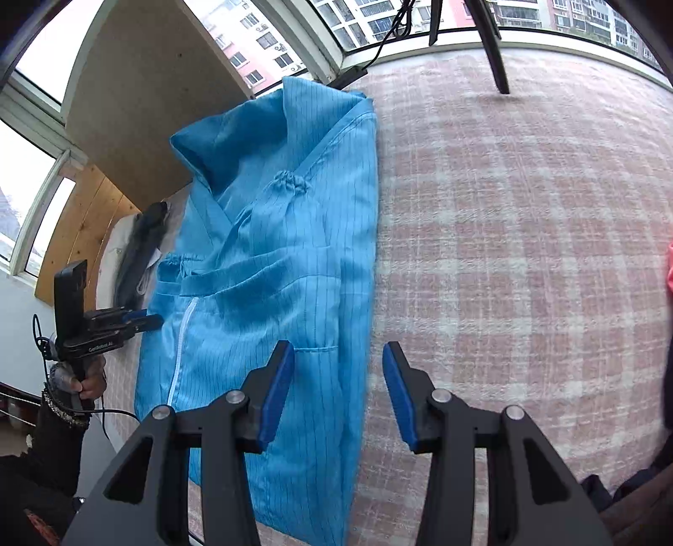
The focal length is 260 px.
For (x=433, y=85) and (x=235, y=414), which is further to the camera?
(x=433, y=85)

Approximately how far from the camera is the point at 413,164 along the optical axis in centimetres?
20.0

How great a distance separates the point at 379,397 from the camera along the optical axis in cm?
15.1

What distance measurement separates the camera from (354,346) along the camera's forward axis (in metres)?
0.154

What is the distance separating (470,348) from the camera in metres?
0.136

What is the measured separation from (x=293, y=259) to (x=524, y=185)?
6.92 inches

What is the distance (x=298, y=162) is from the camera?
0.230 m

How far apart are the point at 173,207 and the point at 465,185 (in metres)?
0.521

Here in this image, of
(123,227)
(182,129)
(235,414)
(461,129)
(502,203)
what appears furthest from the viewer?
(123,227)

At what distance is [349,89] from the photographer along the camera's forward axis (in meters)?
0.294

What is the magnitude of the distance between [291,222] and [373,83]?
0.268 meters

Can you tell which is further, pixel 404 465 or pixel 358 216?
pixel 358 216

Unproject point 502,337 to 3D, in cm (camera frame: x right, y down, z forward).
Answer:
(9.8, 3.4, 12.8)

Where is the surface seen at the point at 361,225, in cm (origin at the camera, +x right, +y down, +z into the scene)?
(1.8, -3.9, 17.9)

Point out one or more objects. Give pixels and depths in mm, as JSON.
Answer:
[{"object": "blue garment", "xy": [274, 251], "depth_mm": 162}, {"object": "pink checked bed", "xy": [525, 251], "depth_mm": 135}]

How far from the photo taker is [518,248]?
13.8 cm

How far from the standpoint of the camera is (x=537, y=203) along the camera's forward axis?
0.137 metres

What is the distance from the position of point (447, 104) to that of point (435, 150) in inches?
2.96
